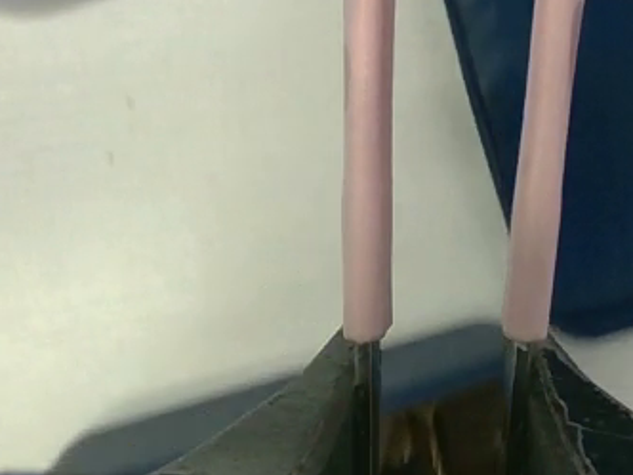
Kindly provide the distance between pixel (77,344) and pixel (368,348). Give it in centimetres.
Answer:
20.8
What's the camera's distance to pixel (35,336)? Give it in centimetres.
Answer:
30.8
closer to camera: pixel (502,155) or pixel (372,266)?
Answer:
pixel (372,266)
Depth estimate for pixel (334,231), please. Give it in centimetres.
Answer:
30.4
